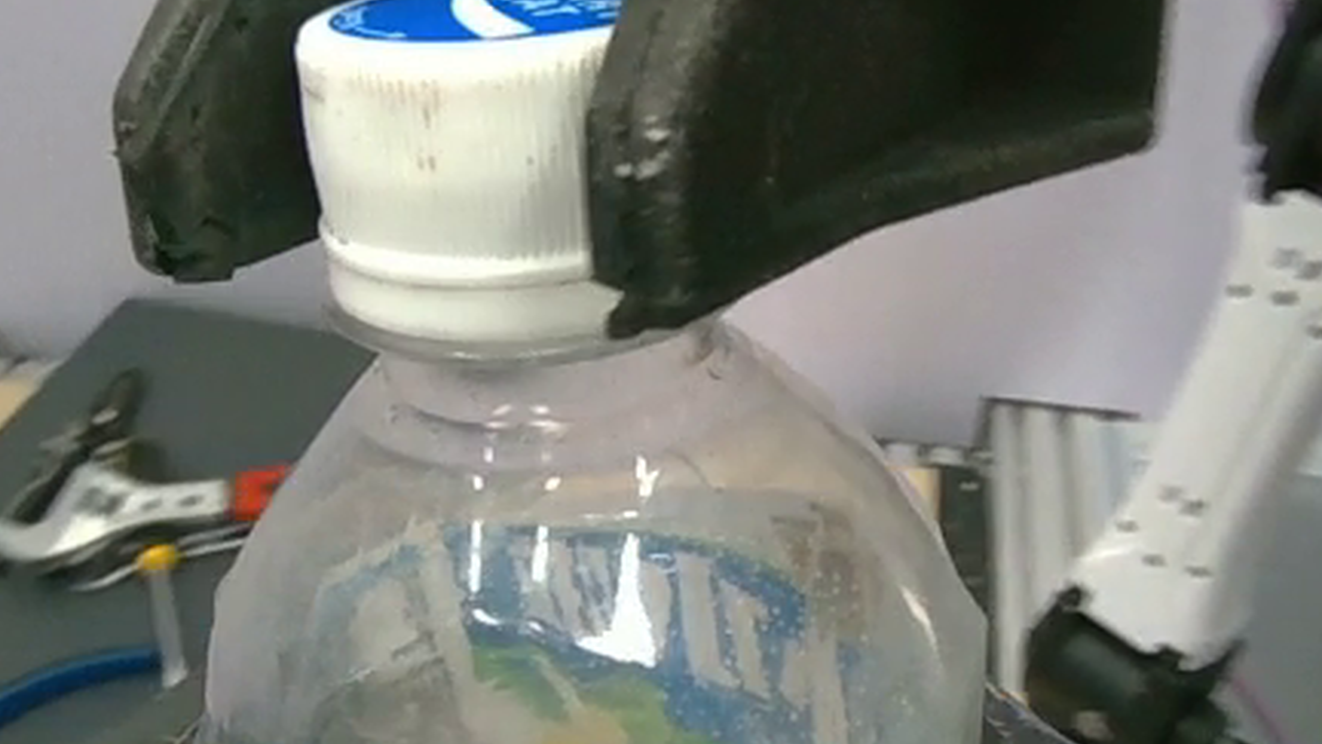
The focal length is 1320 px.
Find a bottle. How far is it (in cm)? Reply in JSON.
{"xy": [586, 742], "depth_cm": 9.1}
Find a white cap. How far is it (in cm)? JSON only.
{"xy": [451, 68], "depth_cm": 8.1}
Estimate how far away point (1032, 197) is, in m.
0.79
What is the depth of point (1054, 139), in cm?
11.2
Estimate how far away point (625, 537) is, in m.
0.09
